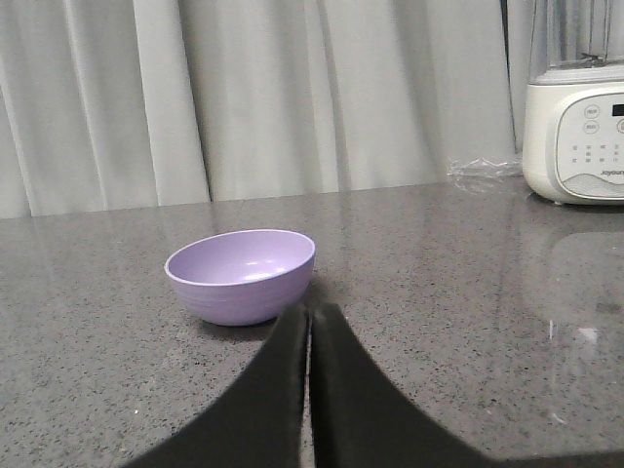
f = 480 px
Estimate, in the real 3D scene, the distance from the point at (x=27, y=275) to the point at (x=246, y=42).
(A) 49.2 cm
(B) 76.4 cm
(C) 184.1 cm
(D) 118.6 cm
(A) 49.2 cm
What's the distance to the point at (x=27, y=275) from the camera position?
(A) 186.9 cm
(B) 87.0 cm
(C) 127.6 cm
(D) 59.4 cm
(D) 59.4 cm
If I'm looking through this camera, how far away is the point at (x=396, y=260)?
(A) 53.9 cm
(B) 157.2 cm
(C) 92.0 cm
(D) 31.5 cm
(A) 53.9 cm
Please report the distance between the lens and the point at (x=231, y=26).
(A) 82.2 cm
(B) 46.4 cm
(A) 82.2 cm
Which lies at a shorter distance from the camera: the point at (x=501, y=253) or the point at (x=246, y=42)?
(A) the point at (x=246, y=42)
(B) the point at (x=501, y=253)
(B) the point at (x=501, y=253)
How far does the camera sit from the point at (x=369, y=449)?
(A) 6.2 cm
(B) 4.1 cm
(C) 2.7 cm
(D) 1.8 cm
(A) 6.2 cm
